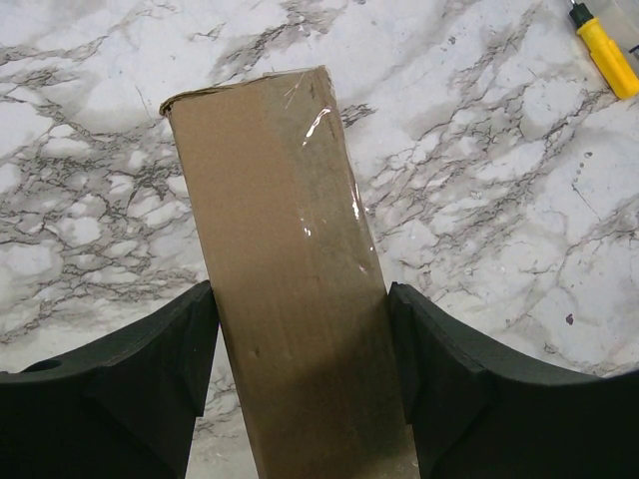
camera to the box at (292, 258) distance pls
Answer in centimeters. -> roughly 13.7 centimetres
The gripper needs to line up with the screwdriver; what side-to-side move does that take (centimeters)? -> right by 27.5 centimetres
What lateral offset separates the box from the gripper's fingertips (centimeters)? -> left by 0.4 centimetres
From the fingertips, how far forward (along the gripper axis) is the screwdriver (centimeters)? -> roughly 28.4 centimetres
